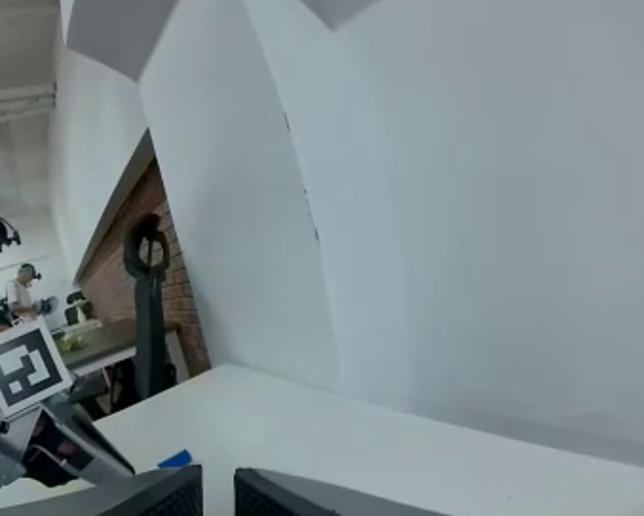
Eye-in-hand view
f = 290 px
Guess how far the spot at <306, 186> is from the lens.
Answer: Around 14 inches.
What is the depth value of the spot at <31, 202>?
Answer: Around 117 inches.
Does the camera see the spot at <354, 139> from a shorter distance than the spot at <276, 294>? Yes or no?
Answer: yes
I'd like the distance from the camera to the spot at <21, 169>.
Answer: It's roughly 92 inches from the lens.
